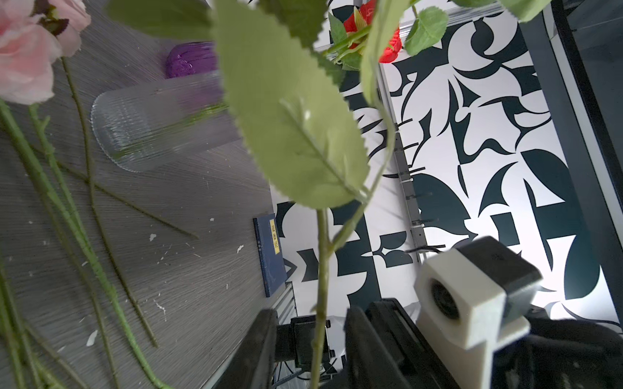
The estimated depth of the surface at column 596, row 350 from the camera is 15.0 cm.
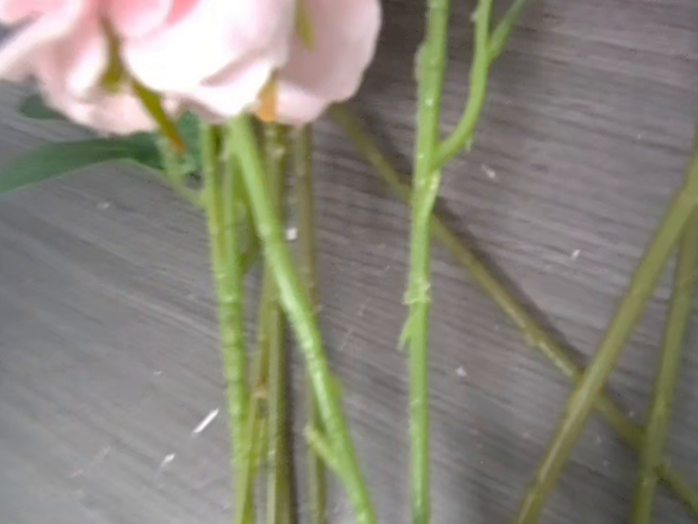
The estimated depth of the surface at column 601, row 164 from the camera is 12.8 cm.
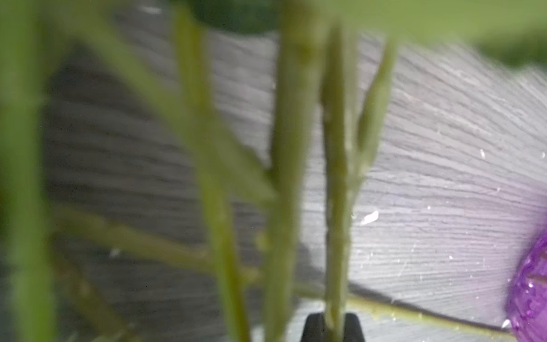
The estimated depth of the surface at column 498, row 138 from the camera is 11.8 cm.
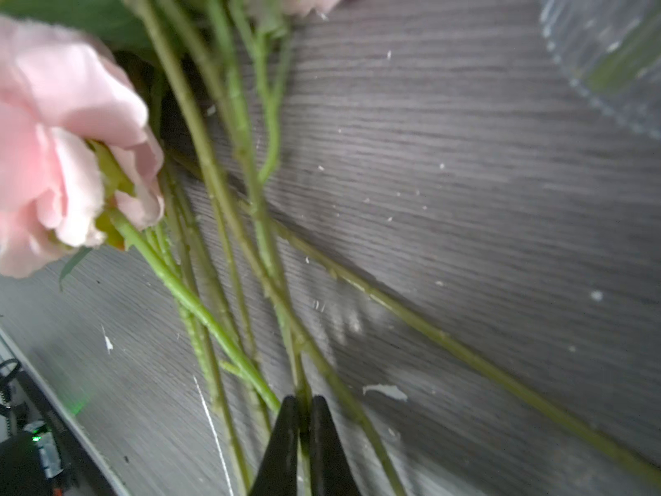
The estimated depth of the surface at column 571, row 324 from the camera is 7.9 cm.
